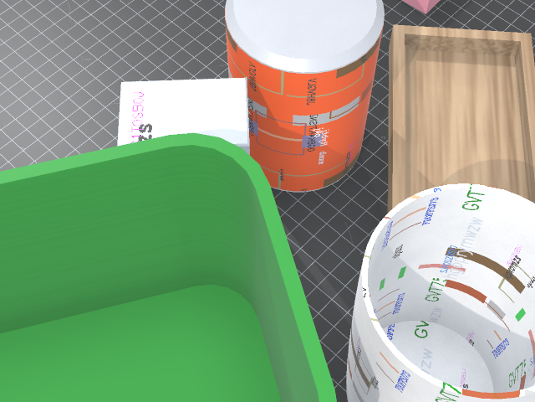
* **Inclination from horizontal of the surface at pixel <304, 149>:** 90 deg
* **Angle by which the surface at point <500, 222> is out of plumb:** 1 deg
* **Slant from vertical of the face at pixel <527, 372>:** 3 deg
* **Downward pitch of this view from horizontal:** 59 deg
